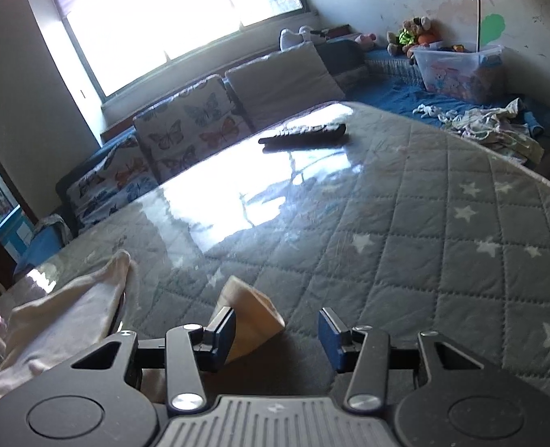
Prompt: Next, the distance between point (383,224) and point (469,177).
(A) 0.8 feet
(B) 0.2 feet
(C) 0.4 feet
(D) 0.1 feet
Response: C

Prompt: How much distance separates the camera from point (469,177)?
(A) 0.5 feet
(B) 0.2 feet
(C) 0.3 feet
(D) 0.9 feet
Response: D

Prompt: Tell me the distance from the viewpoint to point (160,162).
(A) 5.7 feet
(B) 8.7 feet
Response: A

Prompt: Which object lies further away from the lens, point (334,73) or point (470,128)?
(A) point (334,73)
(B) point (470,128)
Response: A

